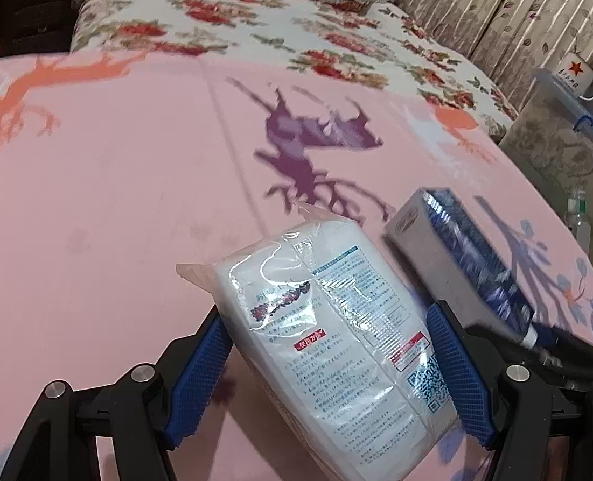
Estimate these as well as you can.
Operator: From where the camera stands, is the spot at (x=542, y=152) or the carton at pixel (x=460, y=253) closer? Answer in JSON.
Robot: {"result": "carton at pixel (x=460, y=253)"}
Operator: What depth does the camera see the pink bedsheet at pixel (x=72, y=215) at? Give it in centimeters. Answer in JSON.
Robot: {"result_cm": 16.8}
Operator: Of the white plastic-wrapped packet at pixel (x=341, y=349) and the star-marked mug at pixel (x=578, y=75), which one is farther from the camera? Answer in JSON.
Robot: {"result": "star-marked mug"}
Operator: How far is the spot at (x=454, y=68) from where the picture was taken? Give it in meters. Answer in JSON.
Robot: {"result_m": 1.068}
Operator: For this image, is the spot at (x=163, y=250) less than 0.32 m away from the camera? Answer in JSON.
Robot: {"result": true}
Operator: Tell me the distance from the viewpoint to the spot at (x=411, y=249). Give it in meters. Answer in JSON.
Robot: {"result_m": 0.221}
